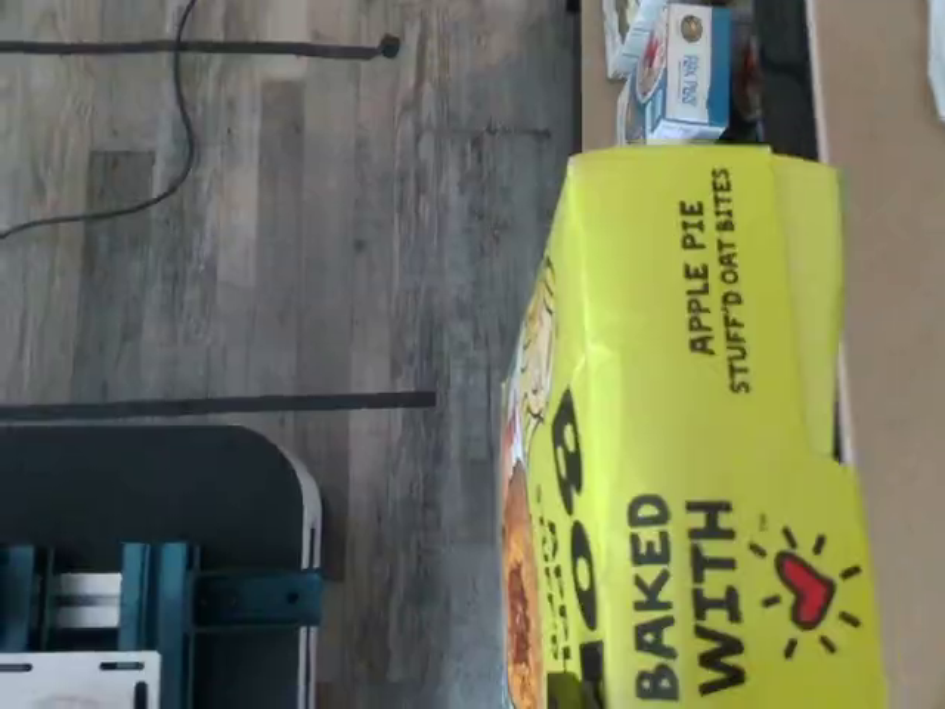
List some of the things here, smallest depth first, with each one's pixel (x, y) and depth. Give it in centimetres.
- teal metal bracket: [166, 598]; 62.8 cm
- blue and white box: [678, 89]; 86.5 cm

